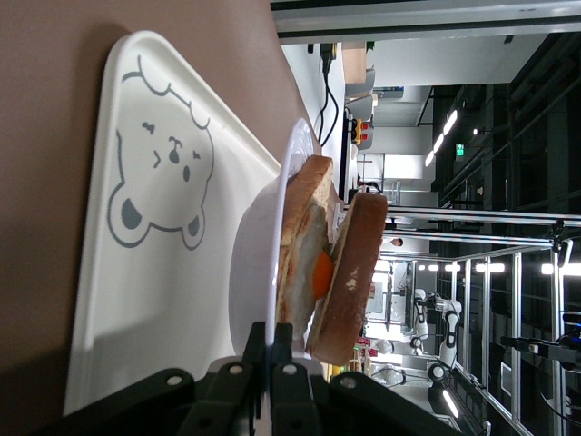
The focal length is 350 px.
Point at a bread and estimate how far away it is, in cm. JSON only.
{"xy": [339, 312], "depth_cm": 17.0}
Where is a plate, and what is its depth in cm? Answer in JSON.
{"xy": [257, 244], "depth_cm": 16.2}
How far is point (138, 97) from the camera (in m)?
0.185
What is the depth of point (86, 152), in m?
0.156
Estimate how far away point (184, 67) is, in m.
0.211
